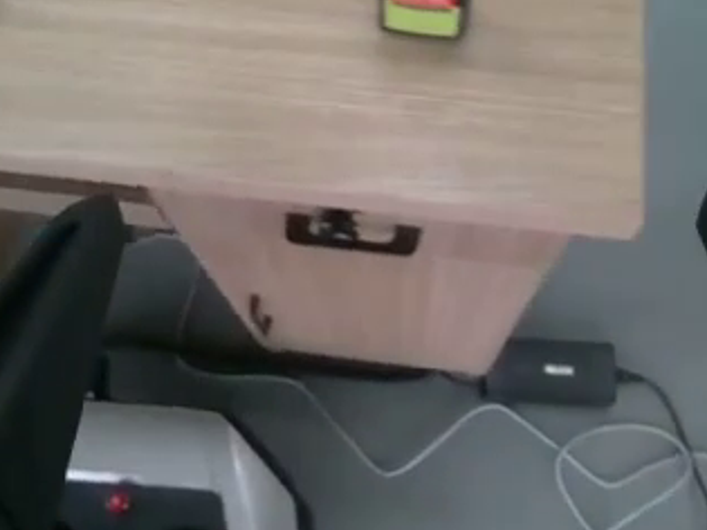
Which of the two, the point at 429,72 or the point at 542,490, is further from the camera?

The point at 542,490

Which is farther from the spot the photo was taken from, the point at 701,281 or the point at 270,174?

The point at 701,281

Estimate the camera's range to the point at 438,423. [centimeters]

117.5 cm

